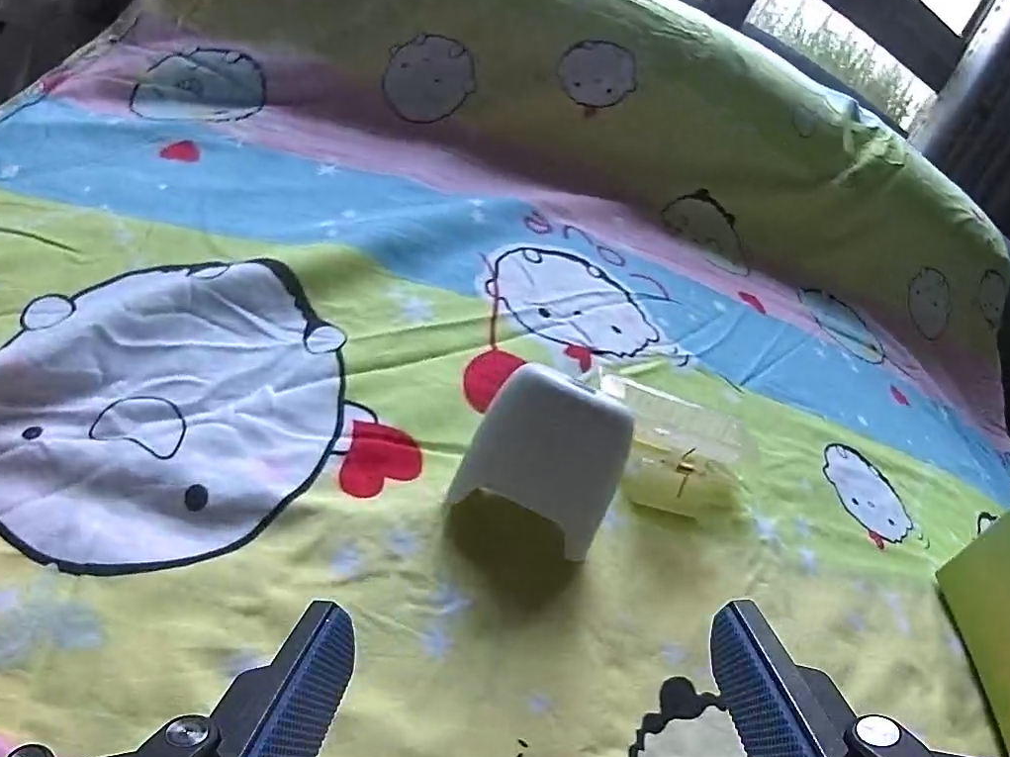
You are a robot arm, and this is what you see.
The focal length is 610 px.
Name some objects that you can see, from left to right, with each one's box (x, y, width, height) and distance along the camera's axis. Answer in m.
1. white plastic stool: [446, 363, 188, 199]; 0.197 m
2. clear plastic container: [601, 374, 153, 145]; 0.247 m

